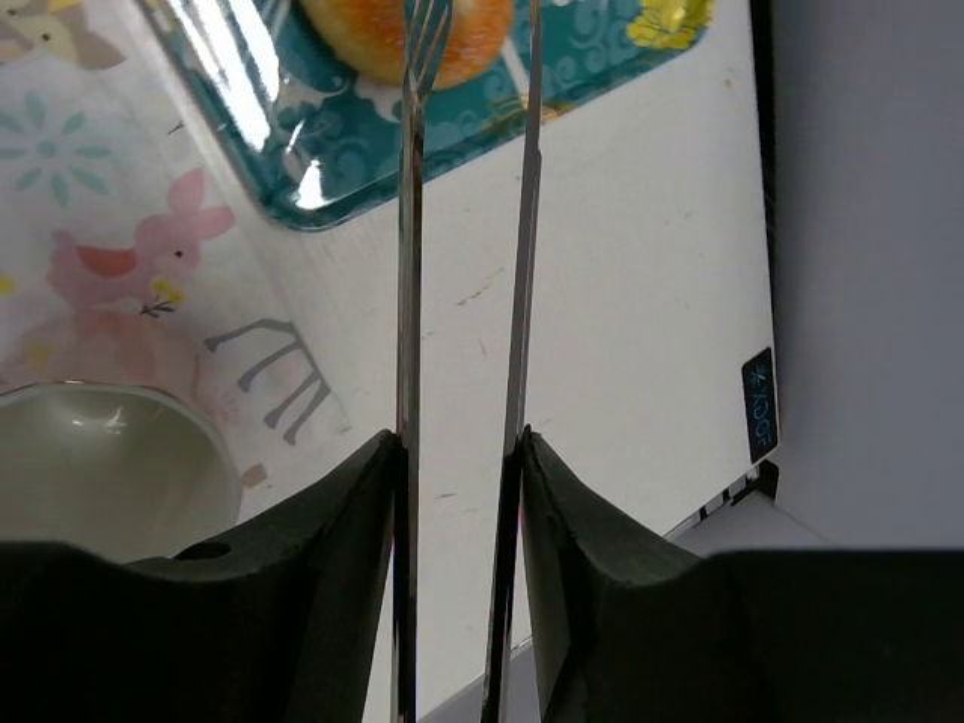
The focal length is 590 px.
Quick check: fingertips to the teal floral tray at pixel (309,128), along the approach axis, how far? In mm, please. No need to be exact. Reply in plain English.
165 mm ahead.
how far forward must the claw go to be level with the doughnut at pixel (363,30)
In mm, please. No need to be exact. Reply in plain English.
About 165 mm.
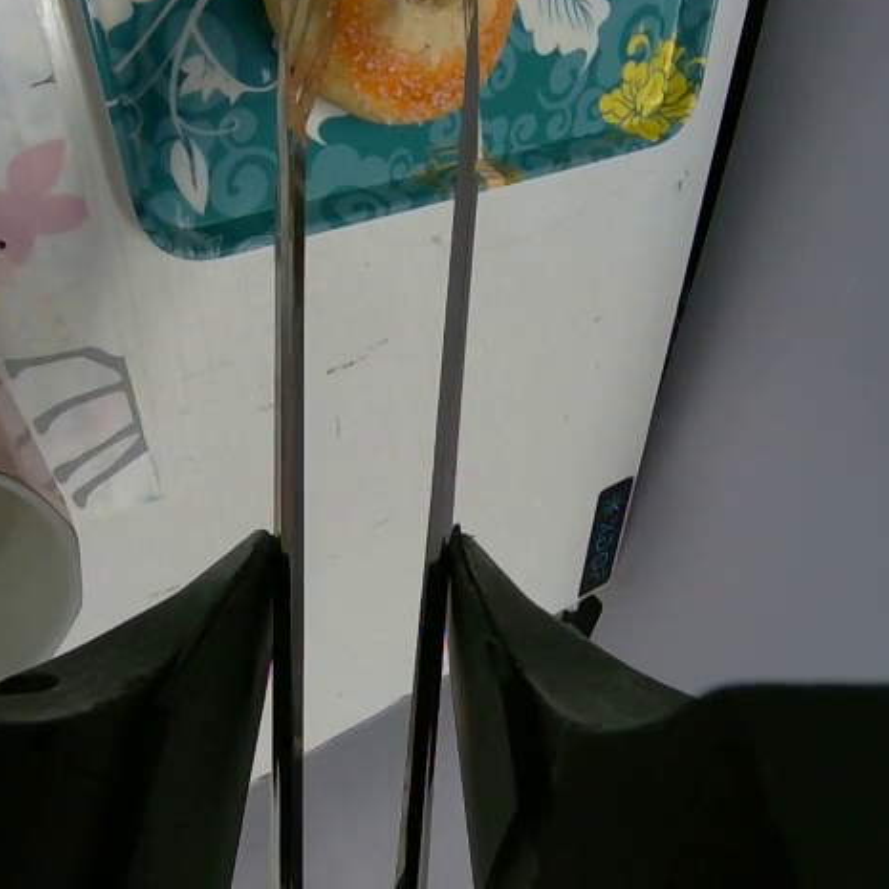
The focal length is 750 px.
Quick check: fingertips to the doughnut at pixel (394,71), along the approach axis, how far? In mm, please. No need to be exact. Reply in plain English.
161 mm ahead.
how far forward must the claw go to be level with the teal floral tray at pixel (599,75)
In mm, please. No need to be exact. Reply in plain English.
About 247 mm.
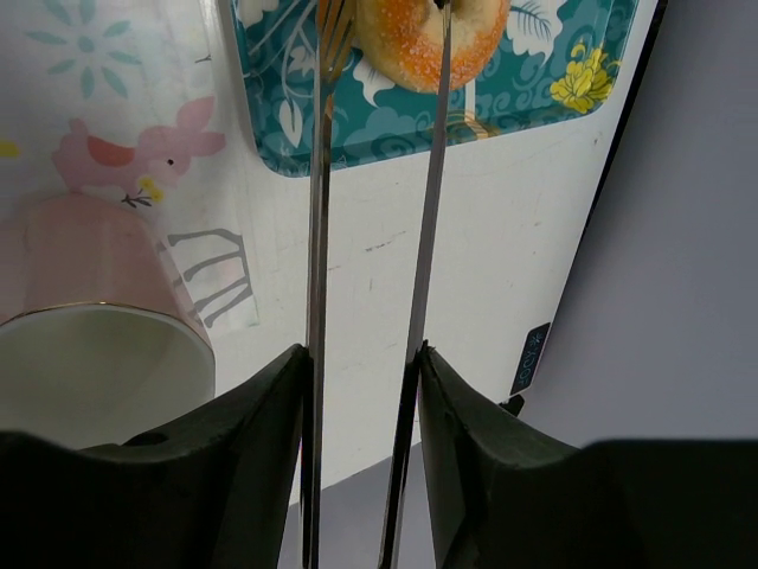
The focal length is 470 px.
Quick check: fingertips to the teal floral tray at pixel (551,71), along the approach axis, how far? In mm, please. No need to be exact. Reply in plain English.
233 mm ahead.
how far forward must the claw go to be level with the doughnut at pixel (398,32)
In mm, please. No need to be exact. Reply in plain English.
About 147 mm.
